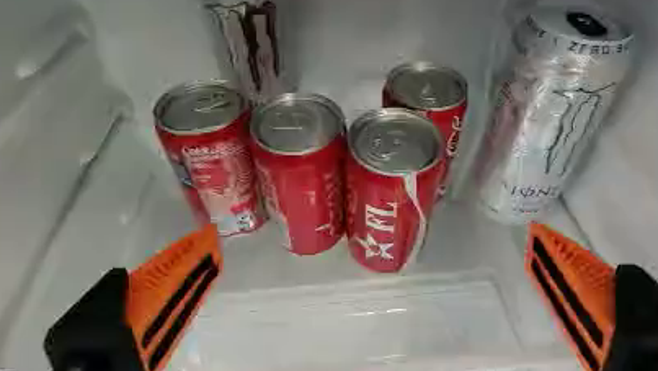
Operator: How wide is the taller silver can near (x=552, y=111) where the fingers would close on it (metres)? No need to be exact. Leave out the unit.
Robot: 0.06
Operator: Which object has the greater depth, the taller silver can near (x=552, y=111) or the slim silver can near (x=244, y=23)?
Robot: slim silver can
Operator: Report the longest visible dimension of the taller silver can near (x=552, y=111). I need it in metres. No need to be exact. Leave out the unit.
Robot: 0.15
